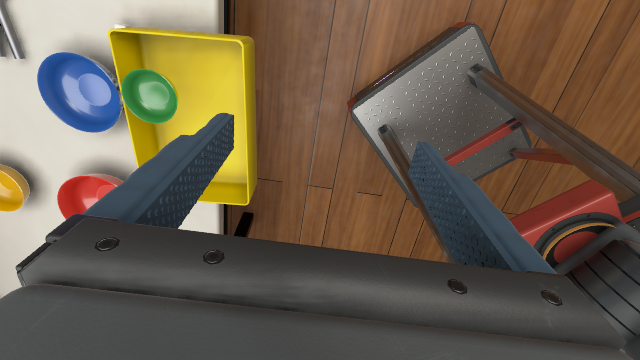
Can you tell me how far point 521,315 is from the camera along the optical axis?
70 millimetres

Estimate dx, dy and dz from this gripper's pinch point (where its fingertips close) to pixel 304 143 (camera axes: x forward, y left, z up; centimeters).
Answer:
(126.8, 7.7, 15.1)

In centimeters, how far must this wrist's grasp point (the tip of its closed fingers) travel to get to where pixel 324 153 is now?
129.6

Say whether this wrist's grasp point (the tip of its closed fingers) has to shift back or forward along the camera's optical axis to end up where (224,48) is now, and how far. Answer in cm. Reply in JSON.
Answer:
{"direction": "forward", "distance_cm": 37.6}

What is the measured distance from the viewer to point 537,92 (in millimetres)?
1345

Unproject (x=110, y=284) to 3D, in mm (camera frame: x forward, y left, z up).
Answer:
(61, 42, -21)

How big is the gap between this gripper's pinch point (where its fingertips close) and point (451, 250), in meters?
0.10

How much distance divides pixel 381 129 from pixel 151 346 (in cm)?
120.6

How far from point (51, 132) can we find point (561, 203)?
40.07 inches

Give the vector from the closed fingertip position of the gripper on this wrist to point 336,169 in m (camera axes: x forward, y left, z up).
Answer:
(1.331, -0.079, 0.029)

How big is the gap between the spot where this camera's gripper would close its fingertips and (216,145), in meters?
0.07

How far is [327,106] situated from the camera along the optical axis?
1.39m

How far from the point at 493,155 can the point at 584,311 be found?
1384mm

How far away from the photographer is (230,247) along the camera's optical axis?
7.5cm

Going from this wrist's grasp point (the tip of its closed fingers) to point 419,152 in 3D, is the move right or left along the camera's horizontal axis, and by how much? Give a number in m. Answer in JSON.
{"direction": "right", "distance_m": 0.061}

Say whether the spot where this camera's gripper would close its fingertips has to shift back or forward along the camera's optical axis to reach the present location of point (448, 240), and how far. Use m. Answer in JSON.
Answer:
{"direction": "back", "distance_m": 0.063}

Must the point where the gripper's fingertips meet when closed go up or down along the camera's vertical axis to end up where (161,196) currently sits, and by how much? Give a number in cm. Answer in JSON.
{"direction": "down", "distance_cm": 3.0}

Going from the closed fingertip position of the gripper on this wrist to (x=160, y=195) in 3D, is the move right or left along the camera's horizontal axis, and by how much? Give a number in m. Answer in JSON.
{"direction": "left", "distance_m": 0.060}

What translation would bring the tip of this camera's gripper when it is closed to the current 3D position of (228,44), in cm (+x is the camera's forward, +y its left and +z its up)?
(37.3, 17.6, 23.2)

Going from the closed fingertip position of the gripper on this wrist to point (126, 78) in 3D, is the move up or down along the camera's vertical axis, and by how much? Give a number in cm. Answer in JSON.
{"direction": "up", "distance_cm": 14.0}
